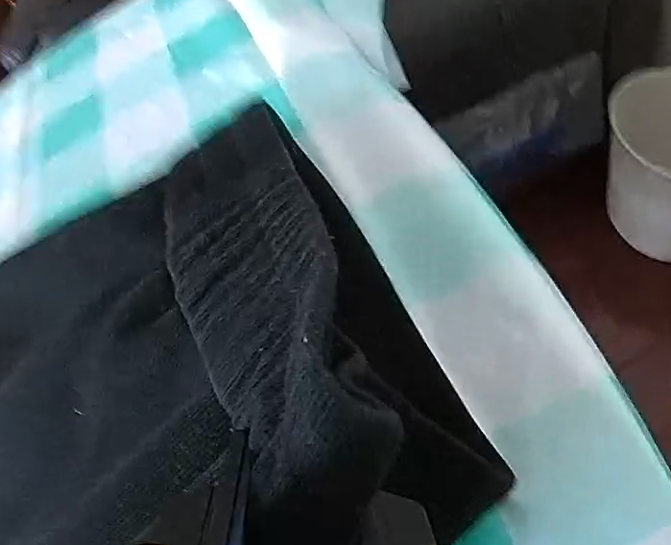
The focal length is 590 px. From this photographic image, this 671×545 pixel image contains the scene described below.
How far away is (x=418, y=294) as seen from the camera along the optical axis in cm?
21.2

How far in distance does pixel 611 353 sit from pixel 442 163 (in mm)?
674

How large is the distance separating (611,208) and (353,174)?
755 millimetres

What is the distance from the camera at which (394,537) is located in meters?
0.09

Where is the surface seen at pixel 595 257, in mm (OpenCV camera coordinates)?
(412, -27, 876)

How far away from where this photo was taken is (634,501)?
15.1 centimetres

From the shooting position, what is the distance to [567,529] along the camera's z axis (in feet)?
0.50

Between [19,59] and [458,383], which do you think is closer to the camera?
[458,383]

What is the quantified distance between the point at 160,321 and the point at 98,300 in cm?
3.9

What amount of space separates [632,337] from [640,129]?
12.01 inches

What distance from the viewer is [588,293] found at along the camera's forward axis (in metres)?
0.85

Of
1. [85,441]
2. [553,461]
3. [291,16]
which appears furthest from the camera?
[291,16]

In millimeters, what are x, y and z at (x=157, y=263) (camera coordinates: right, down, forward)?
(-72, -4, 235)

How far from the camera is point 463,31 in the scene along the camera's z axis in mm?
623

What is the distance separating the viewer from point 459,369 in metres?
0.19

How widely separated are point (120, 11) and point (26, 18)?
0.832ft

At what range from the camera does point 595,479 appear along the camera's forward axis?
0.520 ft

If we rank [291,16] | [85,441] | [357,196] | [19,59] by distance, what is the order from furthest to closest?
1. [19,59]
2. [291,16]
3. [357,196]
4. [85,441]

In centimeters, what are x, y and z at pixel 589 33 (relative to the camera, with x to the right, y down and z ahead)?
(34.3, -32.2, 69.7)

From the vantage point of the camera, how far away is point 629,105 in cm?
76.0

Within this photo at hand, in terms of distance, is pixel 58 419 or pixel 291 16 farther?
pixel 291 16

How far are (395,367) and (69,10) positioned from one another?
23.43 inches

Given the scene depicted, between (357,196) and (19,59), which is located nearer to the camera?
(357,196)
